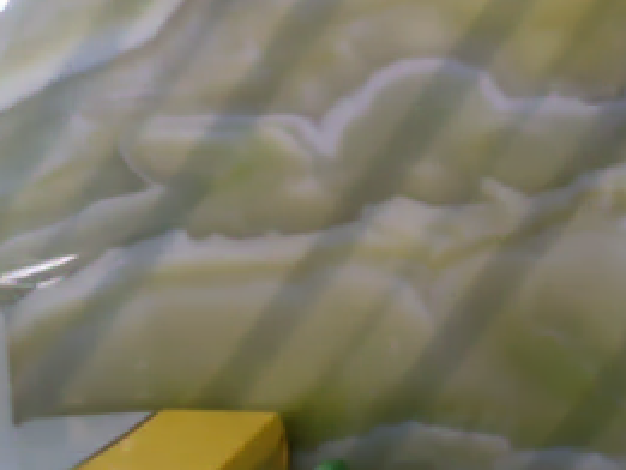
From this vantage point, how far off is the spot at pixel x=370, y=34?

About 27.7 centimeters

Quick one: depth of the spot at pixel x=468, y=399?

About 27.9 centimeters

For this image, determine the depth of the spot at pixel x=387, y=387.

About 28.3 centimeters

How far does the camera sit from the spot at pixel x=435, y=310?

About 27.9 centimeters

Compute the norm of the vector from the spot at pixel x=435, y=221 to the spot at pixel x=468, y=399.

About 4.7 centimeters

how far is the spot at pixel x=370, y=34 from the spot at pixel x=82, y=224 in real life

About 9.1 centimeters

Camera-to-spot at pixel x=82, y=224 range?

About 29.7 centimeters

